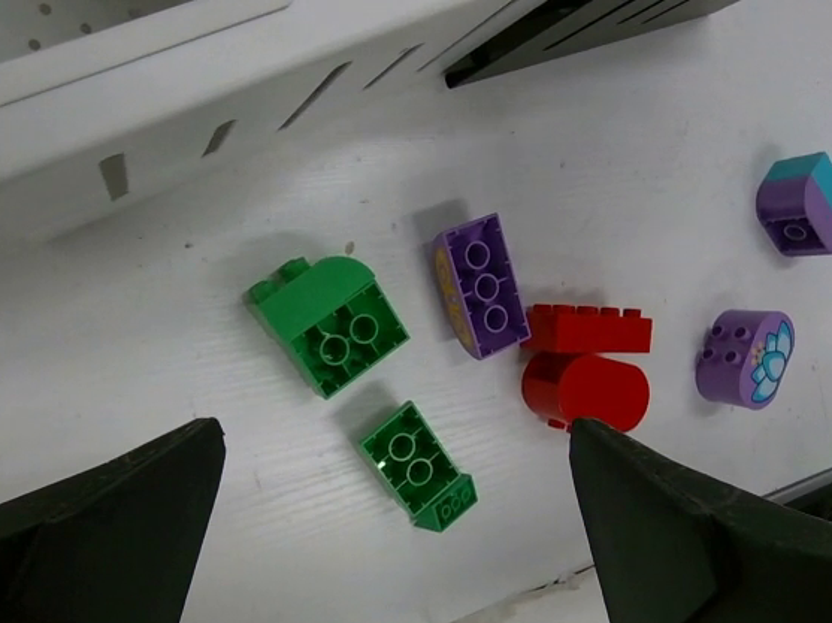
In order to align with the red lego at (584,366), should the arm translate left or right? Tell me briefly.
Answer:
right
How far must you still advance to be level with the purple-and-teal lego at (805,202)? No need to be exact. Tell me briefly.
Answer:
About 0.22 m.
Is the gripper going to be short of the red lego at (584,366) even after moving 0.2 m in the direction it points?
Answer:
no
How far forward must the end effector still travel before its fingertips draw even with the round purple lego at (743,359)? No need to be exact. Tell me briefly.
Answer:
Still 0.14 m.
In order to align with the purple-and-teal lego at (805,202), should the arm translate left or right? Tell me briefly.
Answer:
Right, as far as I can tell.
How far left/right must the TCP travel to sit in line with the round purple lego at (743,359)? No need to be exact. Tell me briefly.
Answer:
Close to 0.20 m right.
